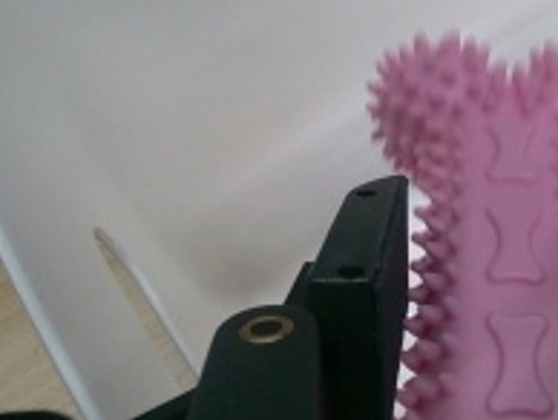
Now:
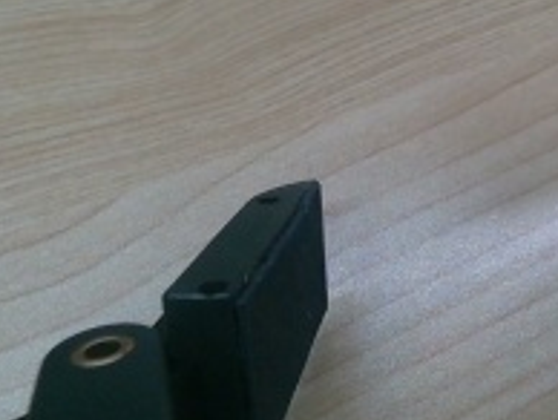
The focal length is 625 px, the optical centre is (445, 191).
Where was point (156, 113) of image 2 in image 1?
out of view
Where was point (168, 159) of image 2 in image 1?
out of view
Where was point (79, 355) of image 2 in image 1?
on the gripper
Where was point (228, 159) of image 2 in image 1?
out of view
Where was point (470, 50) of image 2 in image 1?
out of view
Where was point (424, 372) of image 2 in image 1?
out of view
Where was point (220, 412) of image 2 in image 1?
on the gripper
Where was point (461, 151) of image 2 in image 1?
out of view
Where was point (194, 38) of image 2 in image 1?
out of view
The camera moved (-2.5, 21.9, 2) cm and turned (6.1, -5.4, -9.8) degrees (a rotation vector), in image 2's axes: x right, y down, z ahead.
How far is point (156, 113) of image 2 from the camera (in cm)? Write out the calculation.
Match in image 1: out of view, so can't triangulate
Depth by eye ~ 13.2 cm
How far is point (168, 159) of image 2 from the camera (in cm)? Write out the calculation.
Match in image 1: out of view, so can't triangulate
Depth by eye ~ 12.7 cm
